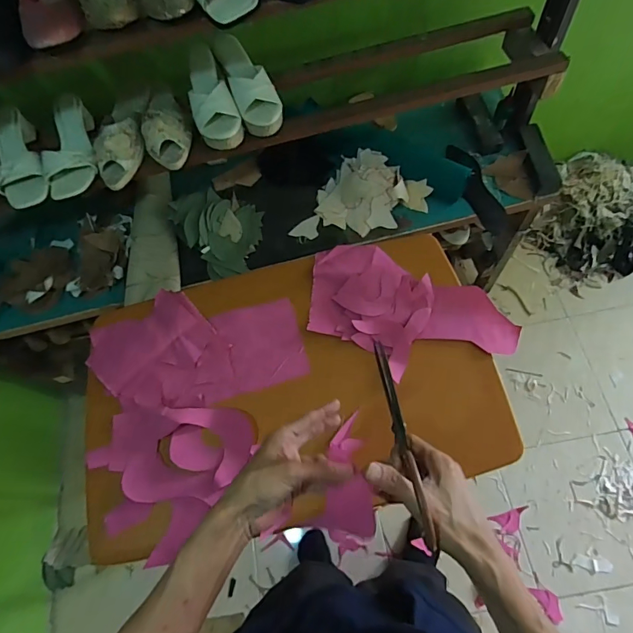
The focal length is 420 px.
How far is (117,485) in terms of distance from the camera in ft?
2.322

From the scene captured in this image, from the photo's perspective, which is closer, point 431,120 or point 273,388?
point 273,388

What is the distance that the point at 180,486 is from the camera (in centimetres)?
70.5

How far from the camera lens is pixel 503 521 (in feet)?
4.108

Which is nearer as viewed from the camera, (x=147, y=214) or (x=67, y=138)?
(x=67, y=138)

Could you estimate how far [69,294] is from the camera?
3.306ft

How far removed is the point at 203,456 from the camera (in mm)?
722

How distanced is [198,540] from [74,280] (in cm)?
83.7

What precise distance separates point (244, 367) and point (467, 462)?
0.418 meters

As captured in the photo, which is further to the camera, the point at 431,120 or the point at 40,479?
the point at 40,479

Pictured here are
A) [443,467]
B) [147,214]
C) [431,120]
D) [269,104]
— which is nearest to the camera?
[443,467]

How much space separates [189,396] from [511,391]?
3.601 ft

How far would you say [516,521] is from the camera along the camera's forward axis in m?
1.246

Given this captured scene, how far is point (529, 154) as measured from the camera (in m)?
1.027

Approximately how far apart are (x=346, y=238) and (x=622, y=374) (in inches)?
42.54

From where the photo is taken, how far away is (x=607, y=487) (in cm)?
125.8

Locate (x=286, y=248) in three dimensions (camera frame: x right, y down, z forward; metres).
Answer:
(-0.071, -0.160, 0.997)

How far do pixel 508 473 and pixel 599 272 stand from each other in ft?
2.753

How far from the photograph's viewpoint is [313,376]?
77.7 cm

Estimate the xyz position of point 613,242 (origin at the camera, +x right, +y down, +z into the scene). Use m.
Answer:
(1.109, -0.277, 1.570)

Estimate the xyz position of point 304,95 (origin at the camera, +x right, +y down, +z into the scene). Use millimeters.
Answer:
(-34, -603, 1144)

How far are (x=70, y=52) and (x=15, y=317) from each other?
693 mm

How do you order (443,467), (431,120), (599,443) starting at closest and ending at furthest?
(443,467) → (431,120) → (599,443)
